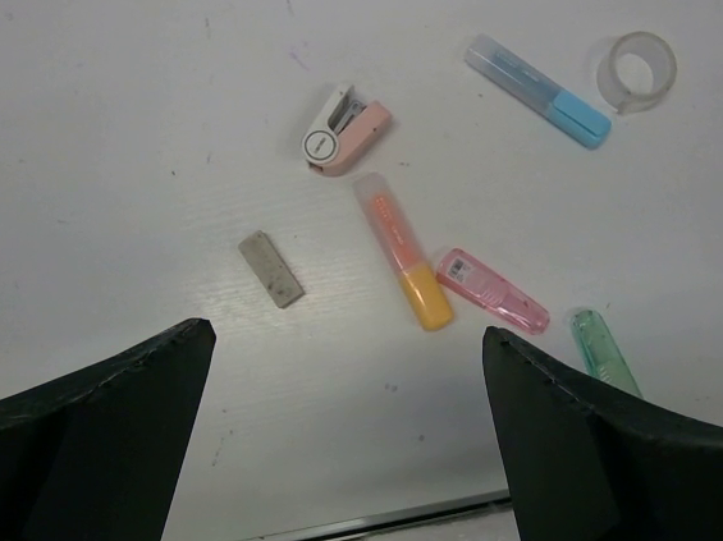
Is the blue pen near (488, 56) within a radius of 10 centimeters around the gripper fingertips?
no
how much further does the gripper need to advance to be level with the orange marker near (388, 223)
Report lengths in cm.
16.8 centimeters
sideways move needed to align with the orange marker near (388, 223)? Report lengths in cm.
2.1 centimeters right
